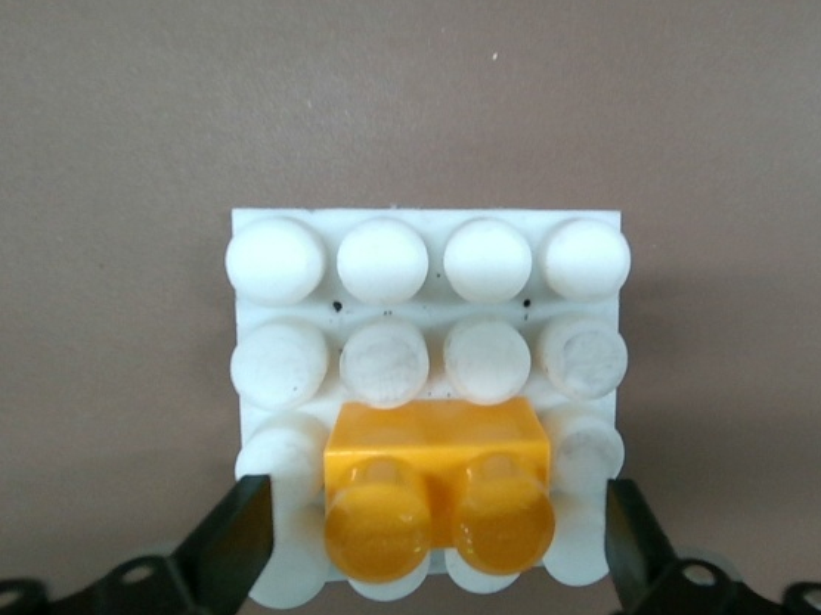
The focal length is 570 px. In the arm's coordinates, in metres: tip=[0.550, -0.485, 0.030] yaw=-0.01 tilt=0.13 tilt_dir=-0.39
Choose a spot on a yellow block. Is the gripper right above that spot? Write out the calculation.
Yellow block: pixel (434, 466)
Spot straight below the gripper: (441, 490)
Error right in the image ≈ -0.002 m
Error up in the image ≈ 0.010 m
Image right, in the arm's axes = (cos(yaw), sin(yaw)) = (cos(-0.01), sin(-0.01)) = (1.000, -0.010)
Image up, in the arm's axes = (-sin(yaw), cos(yaw)) = (0.010, 1.000)
Move = error right × image right + error up × image up = -0.002 × (1.000, -0.010) + 0.010 × (0.010, 1.000) = (-0.002, 0.010) m
New position = tip + move = (0.550, -0.485) + (-0.002, 0.010) = (0.548, -0.475) m
Length of the move = √((-0.002)² + 0.010²) = 0.010 m
Lined up (within 0.02 m)? 0.010 < 0.02, so yes
